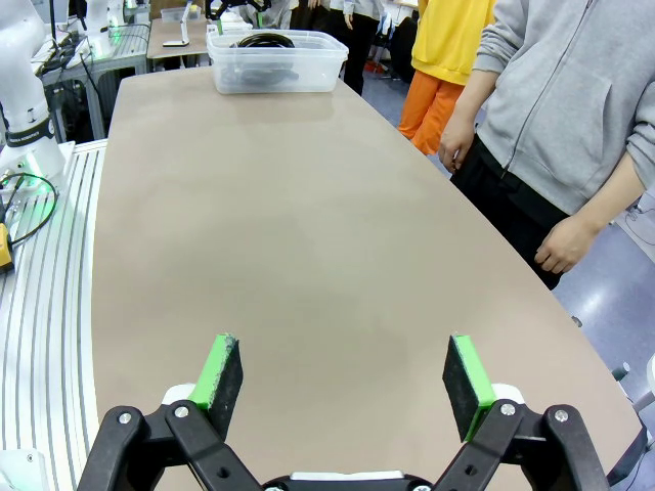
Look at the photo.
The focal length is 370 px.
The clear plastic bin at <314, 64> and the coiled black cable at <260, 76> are 12.8cm apart.
